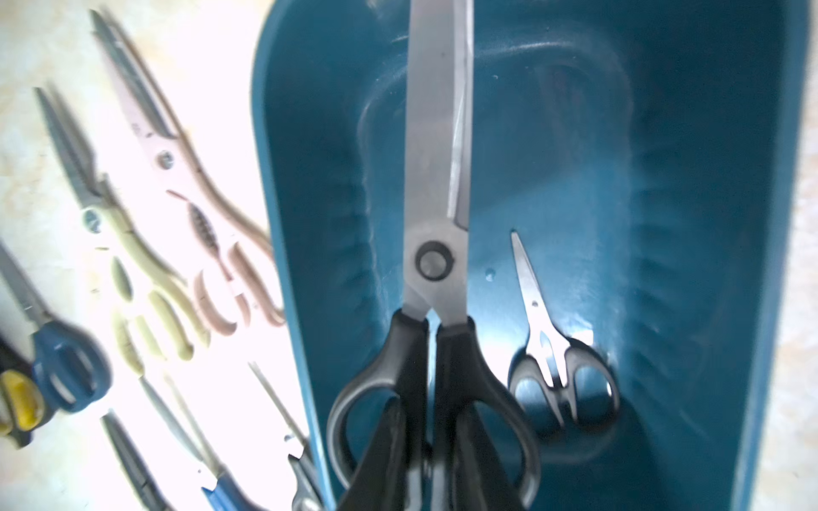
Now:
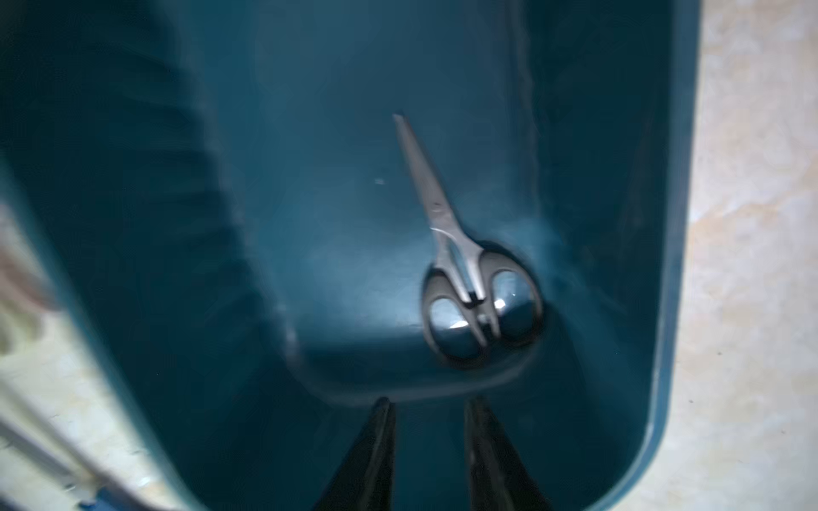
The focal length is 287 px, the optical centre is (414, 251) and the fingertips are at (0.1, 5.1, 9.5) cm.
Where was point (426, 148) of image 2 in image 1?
[532, 259]
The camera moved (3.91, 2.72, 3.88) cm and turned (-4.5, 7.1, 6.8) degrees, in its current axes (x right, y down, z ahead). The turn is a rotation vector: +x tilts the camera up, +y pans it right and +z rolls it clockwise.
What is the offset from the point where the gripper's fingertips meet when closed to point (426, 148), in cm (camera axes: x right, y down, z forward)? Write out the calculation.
Match in image 1: (532, 259)
Lens distortion: small, but non-square pixels can throw off triangulation
Estimated depth ~ 12.5 cm
Right of the camera ~ 0.5 cm
Down from the camera ~ -4.2 cm
From the fingertips = (right, down, depth) - fingertips = (0.5, -4.2, 12.5) - (0.1, 5.1, 9.5) = (0.4, -9.3, 3.0) cm
Between the fingers? no
